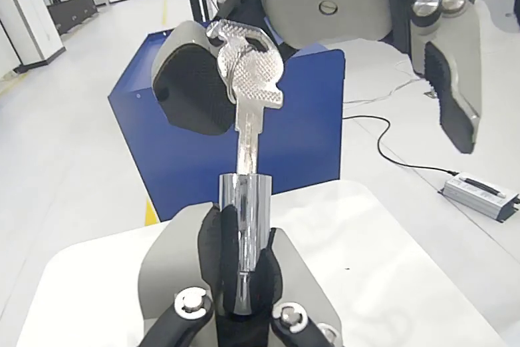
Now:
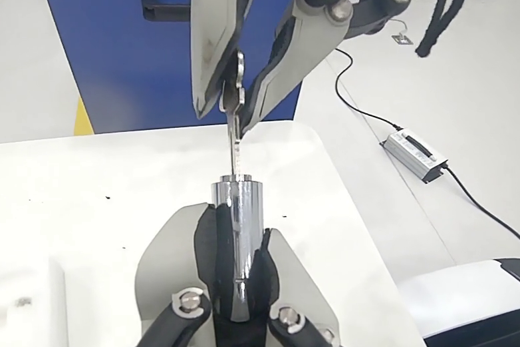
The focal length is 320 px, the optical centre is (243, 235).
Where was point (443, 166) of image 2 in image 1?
[516, 201]
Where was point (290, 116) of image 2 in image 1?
[336, 176]
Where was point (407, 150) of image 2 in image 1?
[471, 193]
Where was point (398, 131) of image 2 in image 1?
[454, 176]
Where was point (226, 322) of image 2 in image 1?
moved
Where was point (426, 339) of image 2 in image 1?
out of view
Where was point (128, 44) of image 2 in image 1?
[184, 143]
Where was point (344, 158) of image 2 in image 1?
[403, 212]
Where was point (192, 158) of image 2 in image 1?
hidden
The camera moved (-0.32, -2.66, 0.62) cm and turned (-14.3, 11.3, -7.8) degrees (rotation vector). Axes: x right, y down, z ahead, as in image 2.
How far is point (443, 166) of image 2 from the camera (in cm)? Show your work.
Same point in image 1: (516, 201)
Lens distortion: too large to triangulate
Estimated depth ≈ 138.5 cm
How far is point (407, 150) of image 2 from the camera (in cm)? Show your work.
Same point in image 1: (471, 193)
Lens distortion: too large to triangulate
Estimated depth ≈ 140.4 cm
